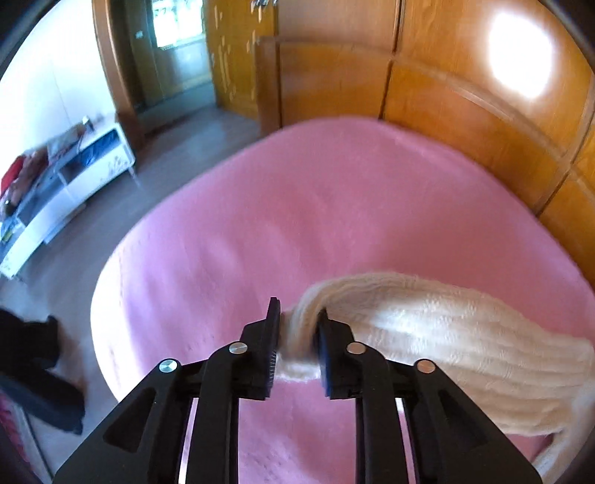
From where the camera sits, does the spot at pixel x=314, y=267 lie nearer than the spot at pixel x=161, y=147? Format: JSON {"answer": true}
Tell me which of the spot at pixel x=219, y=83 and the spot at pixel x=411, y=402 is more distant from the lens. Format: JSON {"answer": "spot at pixel x=219, y=83"}
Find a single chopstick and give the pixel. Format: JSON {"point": null}
